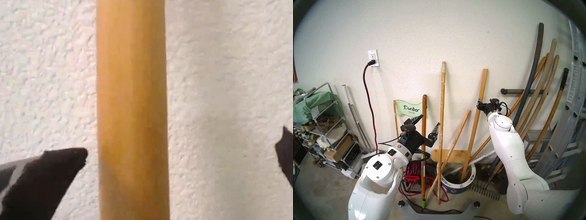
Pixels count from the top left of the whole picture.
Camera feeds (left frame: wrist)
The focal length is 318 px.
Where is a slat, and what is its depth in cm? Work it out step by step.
Pixel: (132, 22)
Opposite edges: (96, 75), (166, 74)
Span in pixels = √((166 - 96)² + (75 - 74)²) = 70 px
True span ≈ 2.8 cm
Distance from the camera = focal length · true span / span in pixels = 318 · 2.8 / 70 = 12.7 cm
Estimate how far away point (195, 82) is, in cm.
19.0
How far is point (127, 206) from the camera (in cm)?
11.9
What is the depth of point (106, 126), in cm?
12.3
